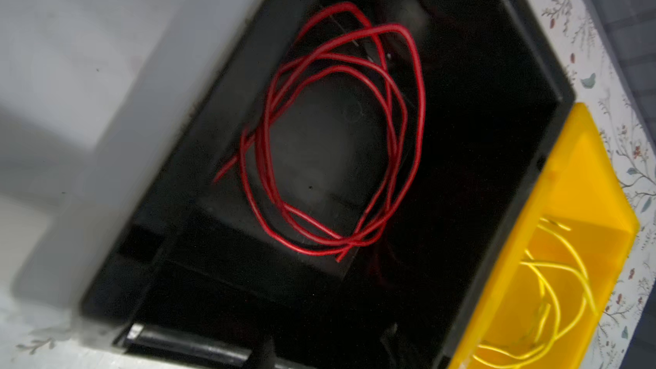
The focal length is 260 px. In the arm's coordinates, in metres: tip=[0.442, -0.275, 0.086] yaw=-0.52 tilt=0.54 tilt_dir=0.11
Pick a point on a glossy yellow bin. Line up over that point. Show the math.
Glossy yellow bin: at (578, 204)
Where the gripper would land: (280, 278)
Offset right in the picture ≈ 0.176 m
Offset up in the picture ≈ 0.037 m
Picture right, in the arm's axes = (cos(yaw), sin(yaw)) = (cos(-0.52), sin(-0.52)) = (0.868, -0.497)
Picture up, in the arm's axes = (-sin(yaw), cos(yaw)) = (0.497, 0.868)
Move = offset right × picture right + offset up × picture up = 0.176 × (0.868, -0.497) + 0.037 × (0.497, 0.868) = (0.171, -0.055) m
Target = tip + move = (0.442, -0.275) + (0.171, -0.055) = (0.613, -0.330) m
Distance to move = √(0.171² + (-0.055)²) = 0.180 m
Lined up to begin with (within 0.02 m)? 0.180 ≥ 0.02, so no
